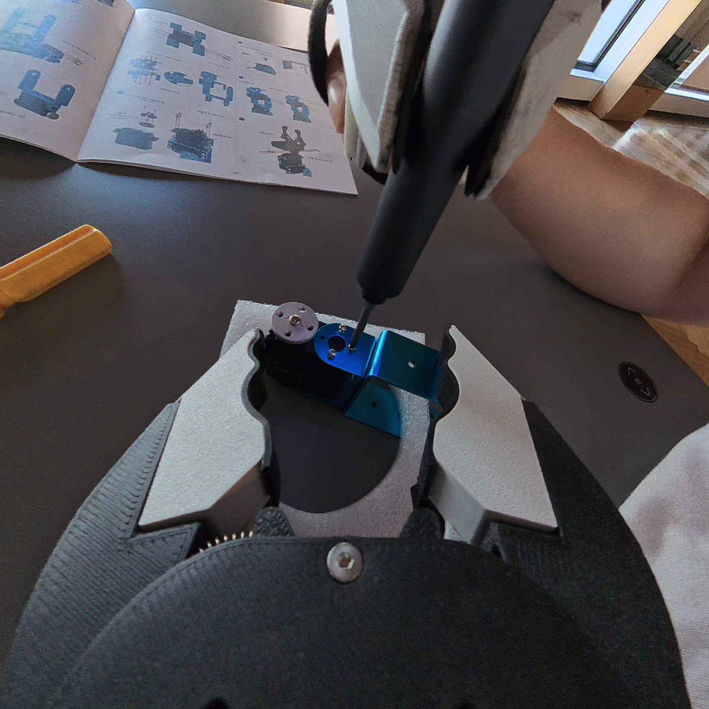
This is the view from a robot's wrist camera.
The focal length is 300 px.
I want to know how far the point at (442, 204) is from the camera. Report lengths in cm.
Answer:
Close to 7.8 cm.
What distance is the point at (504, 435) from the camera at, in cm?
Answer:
Estimated at 7.7 cm.
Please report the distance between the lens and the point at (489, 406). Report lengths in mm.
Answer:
Around 87 mm.
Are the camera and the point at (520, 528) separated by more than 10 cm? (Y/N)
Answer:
N.
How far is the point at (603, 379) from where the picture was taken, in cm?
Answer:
Roughly 23.4 cm from the viewpoint.
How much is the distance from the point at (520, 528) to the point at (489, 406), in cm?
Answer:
Roughly 3.5 cm.
